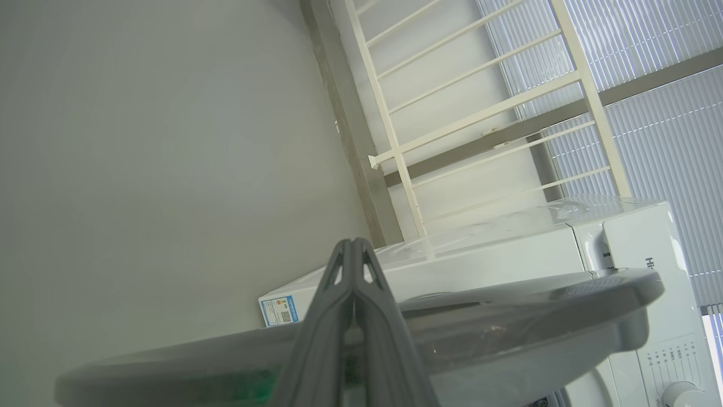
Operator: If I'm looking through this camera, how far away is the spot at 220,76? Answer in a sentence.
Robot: Relative to the camera, the spot at 220,76 sits at a depth of 76.2 cm.
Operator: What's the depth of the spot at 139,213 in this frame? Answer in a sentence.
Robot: The spot at 139,213 lies at roughly 50.1 cm from the camera.
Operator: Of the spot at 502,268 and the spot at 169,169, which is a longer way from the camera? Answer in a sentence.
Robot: Comparing the spot at 502,268 with the spot at 169,169, the object at greater depth is the spot at 169,169.
